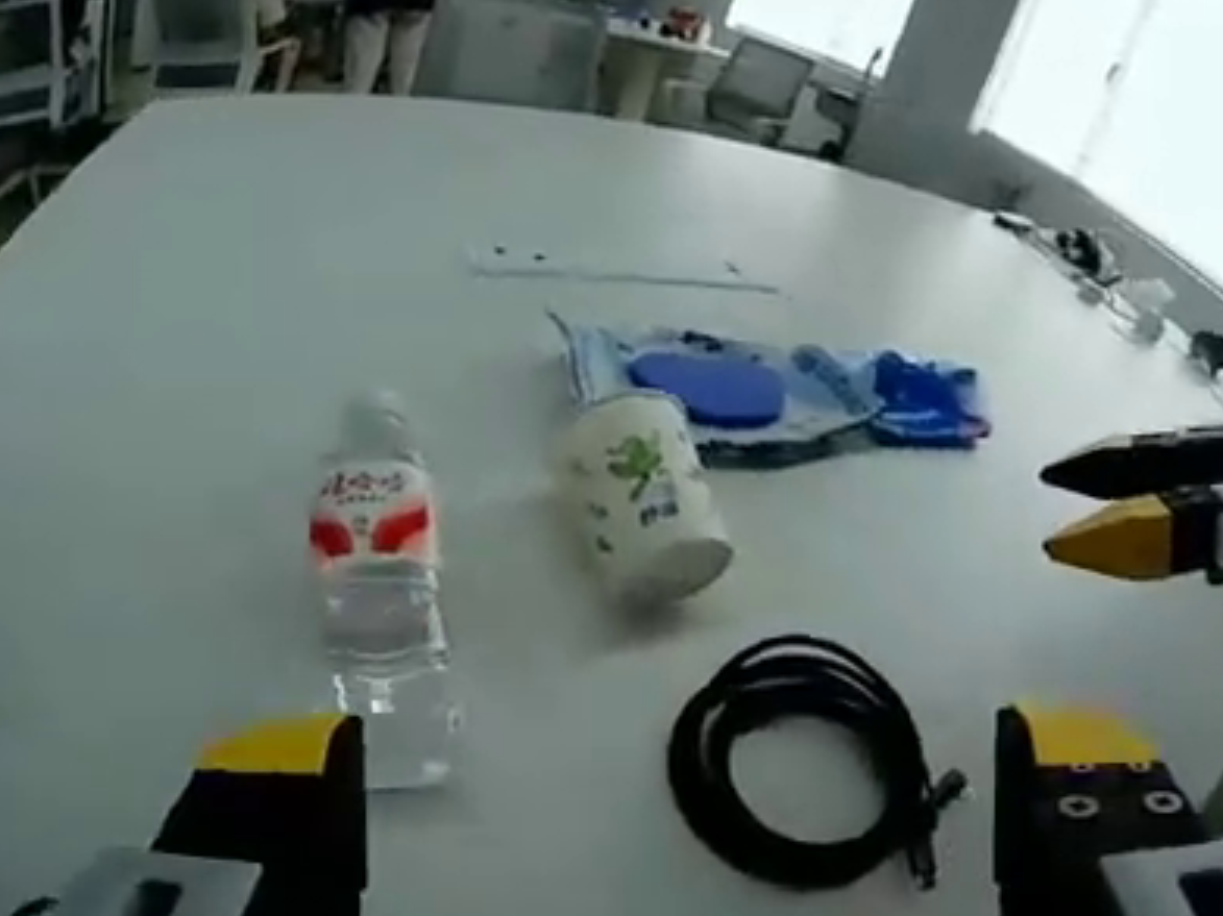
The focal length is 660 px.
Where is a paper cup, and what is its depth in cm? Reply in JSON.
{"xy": [645, 492], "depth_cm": 27.0}
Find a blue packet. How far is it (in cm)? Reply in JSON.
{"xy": [927, 398], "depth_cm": 50.9}
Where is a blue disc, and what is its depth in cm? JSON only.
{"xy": [724, 382], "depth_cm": 43.2}
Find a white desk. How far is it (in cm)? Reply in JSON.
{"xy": [129, 376], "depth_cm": 28.5}
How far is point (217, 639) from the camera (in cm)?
20.5
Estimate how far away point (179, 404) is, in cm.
28.6
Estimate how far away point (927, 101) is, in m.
2.710
